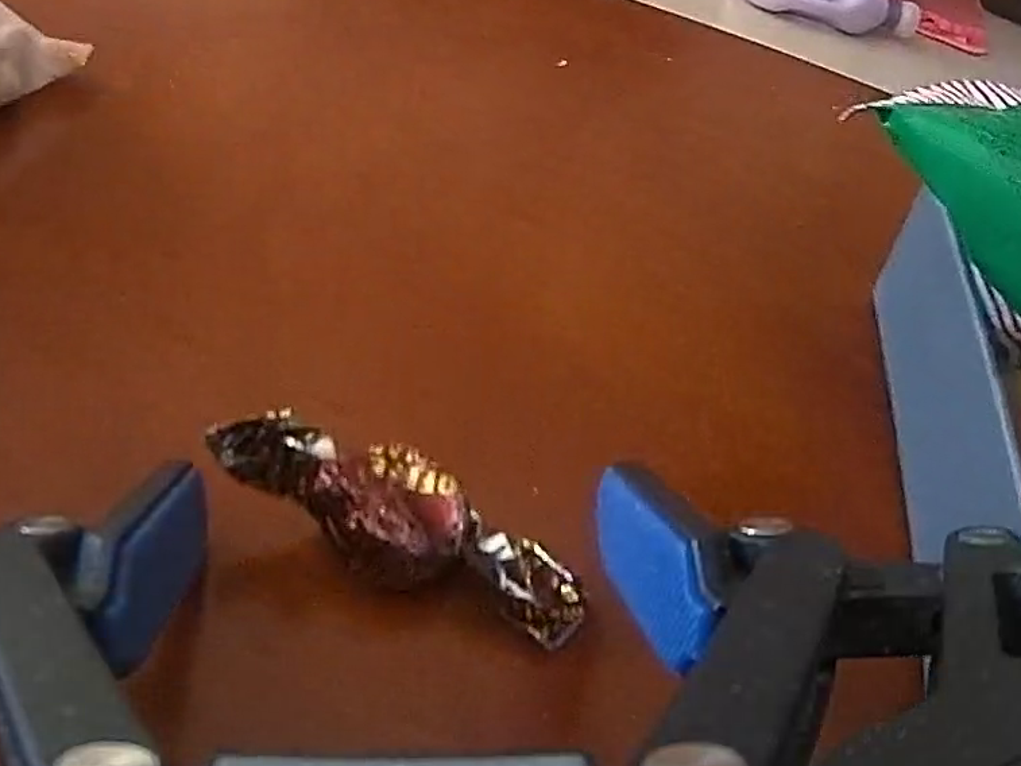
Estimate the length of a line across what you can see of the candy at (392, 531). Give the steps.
True size ≈ 2.1 cm
Edge pixels: (363, 572), (439, 467)
Apparent size = √((439 - 363)² + (572 - 467)²) = 130 px
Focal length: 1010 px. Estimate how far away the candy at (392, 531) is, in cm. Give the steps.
Distance from the camera = focal length · true size / apparent size = 1010 · 2.1 / 130 = 16.3 cm
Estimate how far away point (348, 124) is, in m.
0.27
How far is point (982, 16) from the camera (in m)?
1.66
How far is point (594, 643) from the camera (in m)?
0.16
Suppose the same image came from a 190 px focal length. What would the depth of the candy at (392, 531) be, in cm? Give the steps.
Distance from the camera = focal length · true size / apparent size = 190 · 2.1 / 130 = 3.1 cm
